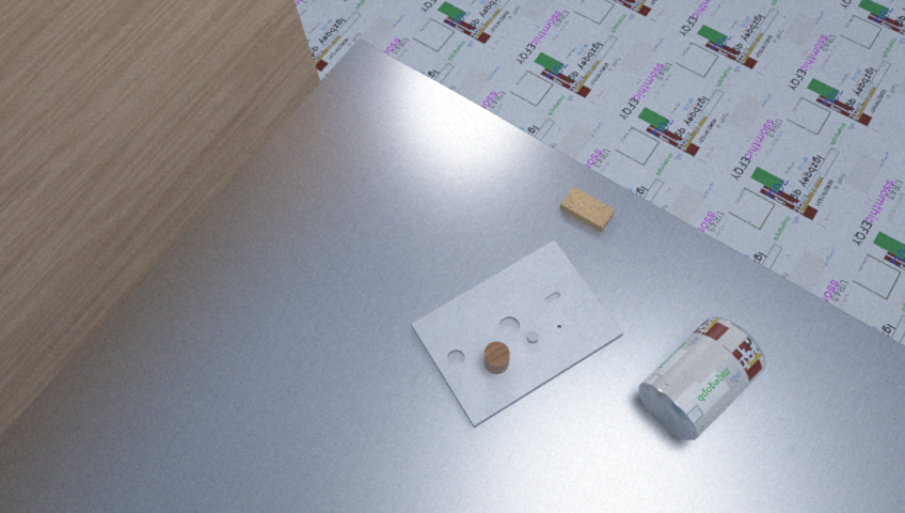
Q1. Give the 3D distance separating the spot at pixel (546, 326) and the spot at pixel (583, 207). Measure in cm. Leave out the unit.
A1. 14.8

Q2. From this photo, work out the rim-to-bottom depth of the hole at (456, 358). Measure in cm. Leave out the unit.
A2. 0.7

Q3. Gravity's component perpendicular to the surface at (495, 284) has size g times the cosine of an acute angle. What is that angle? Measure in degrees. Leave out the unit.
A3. 0

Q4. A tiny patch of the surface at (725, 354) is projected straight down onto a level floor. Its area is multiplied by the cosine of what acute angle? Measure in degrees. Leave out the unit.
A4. 0

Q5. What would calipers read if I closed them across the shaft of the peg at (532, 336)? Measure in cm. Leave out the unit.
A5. 1.2

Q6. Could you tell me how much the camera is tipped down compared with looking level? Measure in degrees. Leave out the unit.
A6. 67

